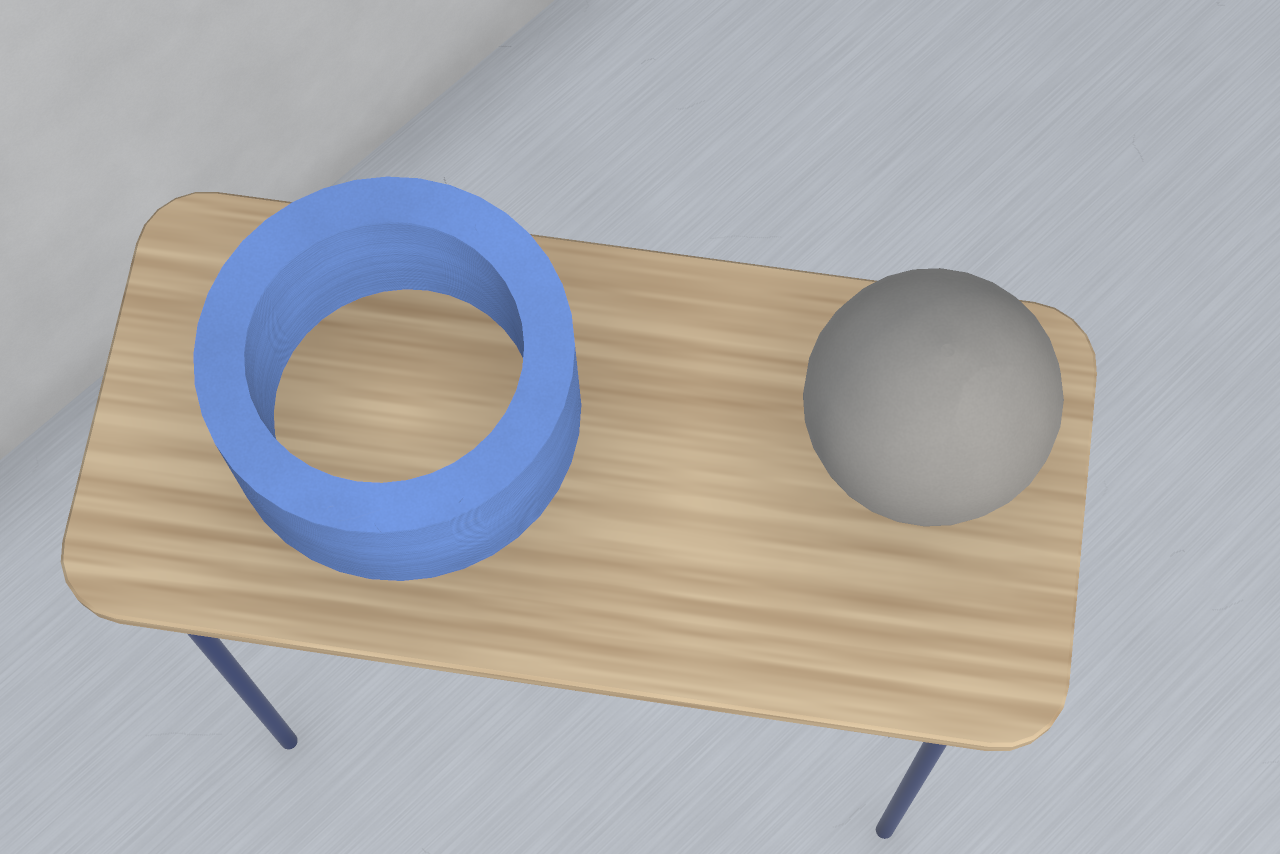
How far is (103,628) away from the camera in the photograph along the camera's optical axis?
86.5 centimetres

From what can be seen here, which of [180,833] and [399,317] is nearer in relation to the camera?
[399,317]

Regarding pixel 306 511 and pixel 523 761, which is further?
pixel 523 761

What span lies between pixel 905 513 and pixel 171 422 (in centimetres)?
21.5

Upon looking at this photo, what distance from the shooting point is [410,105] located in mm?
928

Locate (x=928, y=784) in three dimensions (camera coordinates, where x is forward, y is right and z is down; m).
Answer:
(0.841, 0.110, 0.136)

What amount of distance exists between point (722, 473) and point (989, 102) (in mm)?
361

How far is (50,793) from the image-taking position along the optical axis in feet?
2.769

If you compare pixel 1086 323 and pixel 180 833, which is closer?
pixel 180 833

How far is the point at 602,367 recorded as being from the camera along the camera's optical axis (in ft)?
2.120

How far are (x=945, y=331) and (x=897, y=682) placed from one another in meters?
0.105

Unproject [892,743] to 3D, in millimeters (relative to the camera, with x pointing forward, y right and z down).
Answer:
(847, 97, 122)

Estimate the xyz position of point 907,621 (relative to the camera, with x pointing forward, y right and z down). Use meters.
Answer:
(0.620, 0.075, 0.055)

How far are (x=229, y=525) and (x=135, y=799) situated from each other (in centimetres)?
25.2

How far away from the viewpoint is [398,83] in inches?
35.63

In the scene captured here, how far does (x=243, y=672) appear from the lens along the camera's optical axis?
2.430 ft

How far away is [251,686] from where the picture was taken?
0.756 metres

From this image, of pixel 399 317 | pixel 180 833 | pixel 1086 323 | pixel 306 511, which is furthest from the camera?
pixel 1086 323

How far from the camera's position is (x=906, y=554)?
626 mm

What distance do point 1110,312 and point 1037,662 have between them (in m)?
0.321

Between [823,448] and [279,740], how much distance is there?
1.058 feet

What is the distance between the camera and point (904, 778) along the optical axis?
734 mm

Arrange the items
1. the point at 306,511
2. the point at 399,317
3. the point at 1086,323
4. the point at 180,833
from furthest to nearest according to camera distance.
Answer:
the point at 1086,323 → the point at 180,833 → the point at 399,317 → the point at 306,511
